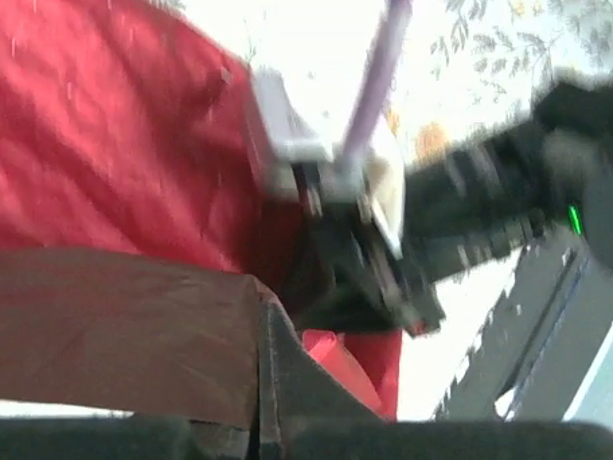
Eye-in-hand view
Judging by eye, the surface at column 242, row 183 is 30.9 centimeters from the camera.
Judging by eye, the surface at column 39, row 183 is 27.2 centimeters from the camera.
Judging by eye, the surface at column 323, row 297 is 26.1 centimeters from the camera.
Judging by eye, the surface at column 487, row 144 is 25.0 centimeters from the camera.
Judging by eye, the surface at column 555, row 18 is 42.4 centimeters from the camera.
Judging by eye, the surface at column 225, row 41 is 31.2 centimeters from the camera.
